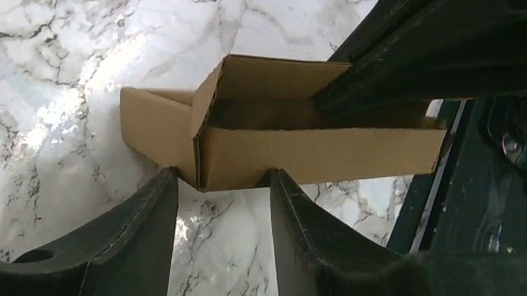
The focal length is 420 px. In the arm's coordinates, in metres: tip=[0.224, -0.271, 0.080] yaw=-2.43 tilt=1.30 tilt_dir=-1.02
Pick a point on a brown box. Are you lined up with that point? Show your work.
Brown box: pixel (251, 121)
Where the gripper would land, going straight down: (223, 179)
Offset right in the picture ~ 0.004 m
Offset up in the picture ~ 0.019 m
Picture right, in the arm's axes = (cos(yaw), sin(yaw)) = (cos(-2.43), sin(-2.43)) = (-0.757, -0.653)
Picture up, in the arm's axes = (-sin(yaw), cos(yaw)) = (0.653, -0.757)
Move = offset right * picture right + offset up * picture up = 0.004 * (-0.757, -0.653) + 0.019 * (0.653, -0.757) = (0.009, -0.017) m
Goal = tip + move = (0.224, -0.271) + (0.009, -0.017) = (0.233, -0.288) m
Distance to move = sqrt(0.009**2 + (-0.017)**2) = 0.019 m
Lined up (within 0.02 m)? 0.019 < 0.02, so yes
